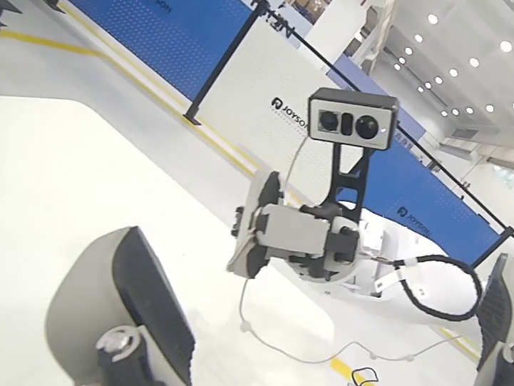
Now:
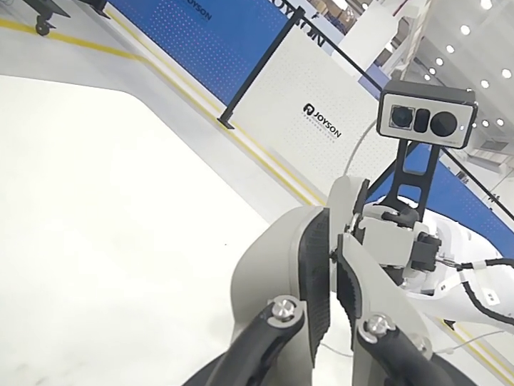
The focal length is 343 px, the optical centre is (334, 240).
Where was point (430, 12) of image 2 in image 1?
[397, 1]
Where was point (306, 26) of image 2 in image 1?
[271, 18]
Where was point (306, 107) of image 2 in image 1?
[274, 101]
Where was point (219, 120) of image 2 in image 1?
[185, 116]
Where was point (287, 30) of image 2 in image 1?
[251, 22]
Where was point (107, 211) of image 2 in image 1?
[53, 232]
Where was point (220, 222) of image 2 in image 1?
[177, 232]
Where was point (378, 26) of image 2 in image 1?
[346, 16]
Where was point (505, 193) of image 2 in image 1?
[475, 181]
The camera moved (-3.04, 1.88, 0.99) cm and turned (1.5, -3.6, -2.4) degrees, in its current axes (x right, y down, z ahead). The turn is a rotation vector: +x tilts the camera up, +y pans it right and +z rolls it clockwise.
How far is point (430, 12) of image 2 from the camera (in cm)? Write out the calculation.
Match in image 1: (397, 1)
Lens distortion: too large to triangulate
Estimated depth ≈ 559.2 cm
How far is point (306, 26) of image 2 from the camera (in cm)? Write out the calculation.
Match in image 1: (271, 18)
Lens distortion: small
Without the rotation = (271, 18) rotated by (-1.5, 3.6, 2.4) degrees = (303, 30)
Parallax in y = 30 - 26 = 4 px, too small to triangulate
Estimated depth ≈ 270.3 cm
